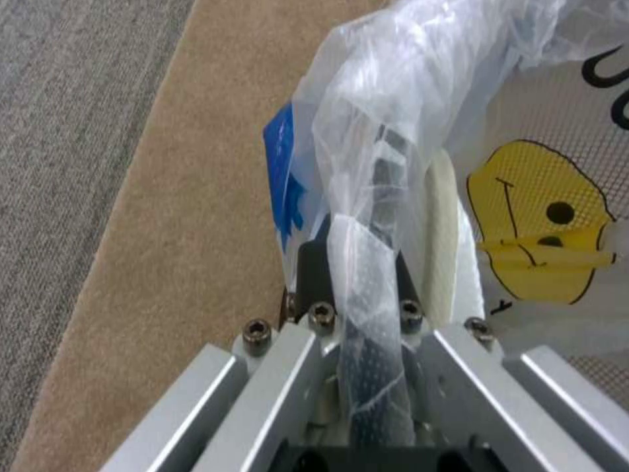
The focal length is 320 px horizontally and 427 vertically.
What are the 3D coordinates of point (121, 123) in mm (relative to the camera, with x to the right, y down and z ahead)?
(-279, -123, 463)

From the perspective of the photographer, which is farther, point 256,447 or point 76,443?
point 76,443

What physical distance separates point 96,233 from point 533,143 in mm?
463

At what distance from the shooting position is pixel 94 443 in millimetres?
327

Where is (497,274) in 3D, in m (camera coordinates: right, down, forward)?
(0.141, 0.022, 0.248)

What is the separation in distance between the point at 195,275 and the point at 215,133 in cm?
16.7

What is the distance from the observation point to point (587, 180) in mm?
183

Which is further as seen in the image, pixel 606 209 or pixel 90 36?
pixel 90 36

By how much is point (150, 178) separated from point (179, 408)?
0.42 m

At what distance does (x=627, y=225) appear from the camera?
176mm

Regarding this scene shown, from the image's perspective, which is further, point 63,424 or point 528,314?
point 63,424

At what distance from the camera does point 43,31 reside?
49.3cm

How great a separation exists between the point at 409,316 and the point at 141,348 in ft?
1.17

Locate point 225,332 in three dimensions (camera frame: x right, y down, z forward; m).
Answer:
(-0.106, 0.086, 0.384)

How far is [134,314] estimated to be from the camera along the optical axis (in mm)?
374

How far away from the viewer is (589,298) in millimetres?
195

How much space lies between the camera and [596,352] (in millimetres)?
193

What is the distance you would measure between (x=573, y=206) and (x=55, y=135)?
0.58m

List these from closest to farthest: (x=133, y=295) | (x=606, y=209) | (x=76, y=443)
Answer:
(x=606, y=209) < (x=76, y=443) < (x=133, y=295)

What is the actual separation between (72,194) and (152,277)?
0.15 meters

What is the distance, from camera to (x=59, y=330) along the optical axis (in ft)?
1.19

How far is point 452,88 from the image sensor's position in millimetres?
126

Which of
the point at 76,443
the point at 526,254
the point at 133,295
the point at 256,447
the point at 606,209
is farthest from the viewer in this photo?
the point at 133,295
